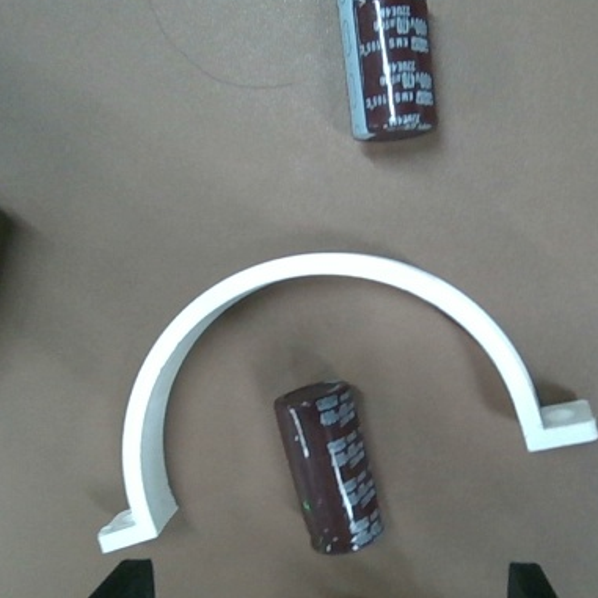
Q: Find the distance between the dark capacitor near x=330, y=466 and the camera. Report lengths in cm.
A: 22 centimetres
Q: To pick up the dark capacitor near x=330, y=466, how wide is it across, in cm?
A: 3 centimetres
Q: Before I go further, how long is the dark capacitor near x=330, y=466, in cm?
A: 6 centimetres
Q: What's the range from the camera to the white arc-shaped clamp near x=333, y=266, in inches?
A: 8 inches
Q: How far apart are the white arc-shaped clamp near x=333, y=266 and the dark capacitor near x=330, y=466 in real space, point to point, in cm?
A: 7 centimetres
